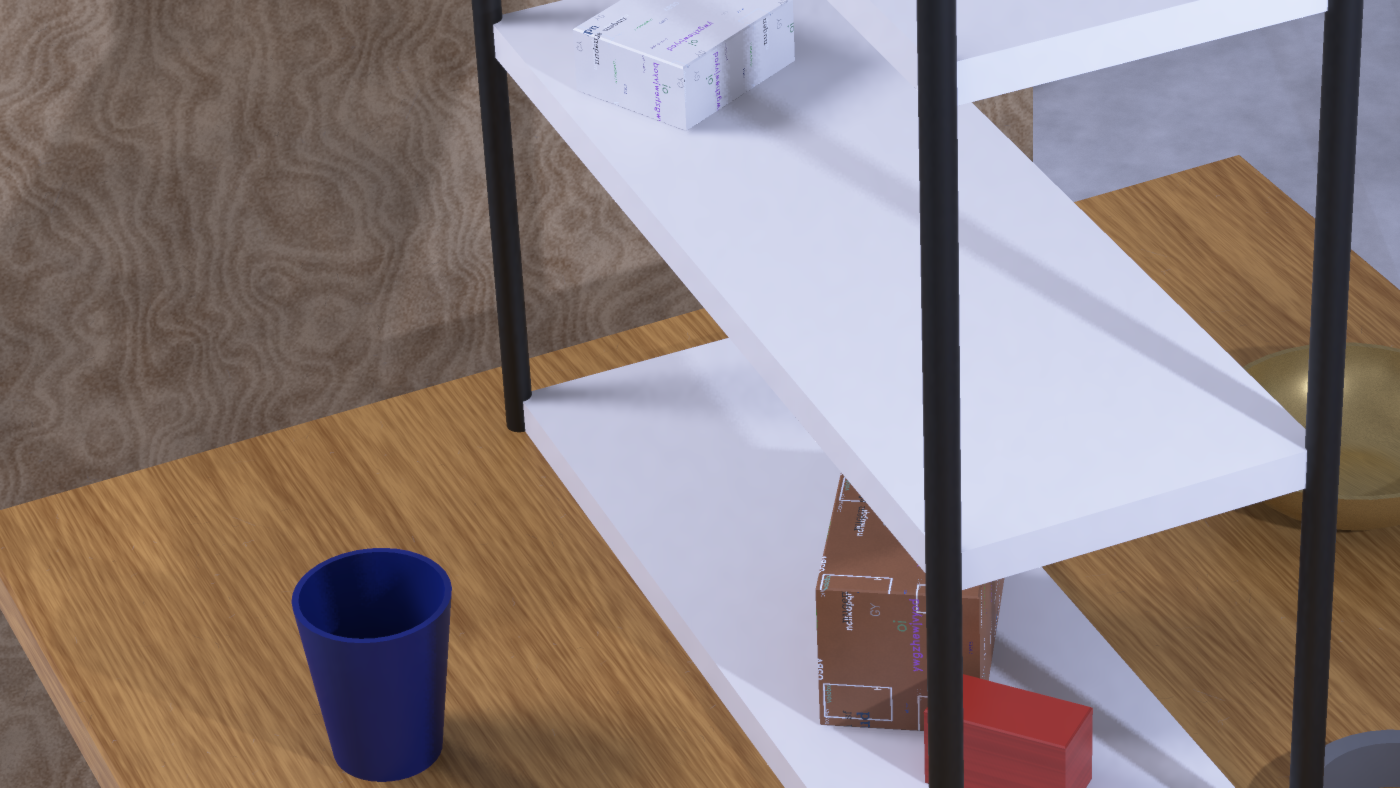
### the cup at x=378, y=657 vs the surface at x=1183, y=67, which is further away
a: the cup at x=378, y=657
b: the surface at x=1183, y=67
b

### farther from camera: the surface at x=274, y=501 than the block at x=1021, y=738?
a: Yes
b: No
a

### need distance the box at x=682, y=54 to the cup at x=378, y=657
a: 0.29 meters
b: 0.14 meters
a

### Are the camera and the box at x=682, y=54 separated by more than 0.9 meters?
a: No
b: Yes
b

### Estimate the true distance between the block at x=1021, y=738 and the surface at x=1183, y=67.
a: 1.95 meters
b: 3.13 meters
a

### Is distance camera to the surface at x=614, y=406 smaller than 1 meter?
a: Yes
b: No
b

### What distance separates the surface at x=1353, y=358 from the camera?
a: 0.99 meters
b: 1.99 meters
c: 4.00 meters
b

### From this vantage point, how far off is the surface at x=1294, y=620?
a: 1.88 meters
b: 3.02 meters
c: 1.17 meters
a

